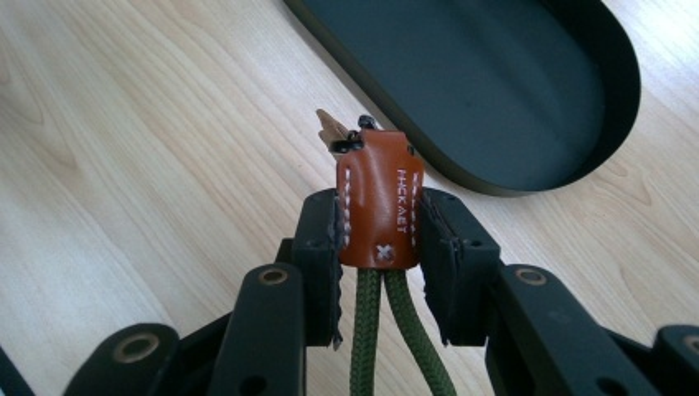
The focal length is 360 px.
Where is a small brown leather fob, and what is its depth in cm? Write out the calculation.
Pixel: (379, 202)
Edges: (379, 131), (379, 268)
Apparent span = 268 - 131 = 137 px
Actual span: about 3.7 cm
Depth = focal length * actual span / apparent span = 360 * 3.7 / 137 = 9.7 cm
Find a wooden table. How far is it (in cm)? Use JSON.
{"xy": [124, 165], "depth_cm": 24.2}
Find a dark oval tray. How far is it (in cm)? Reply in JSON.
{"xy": [528, 177], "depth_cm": 24.6}
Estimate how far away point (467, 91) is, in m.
0.256
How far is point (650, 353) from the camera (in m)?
0.059
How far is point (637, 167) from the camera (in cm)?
25.1
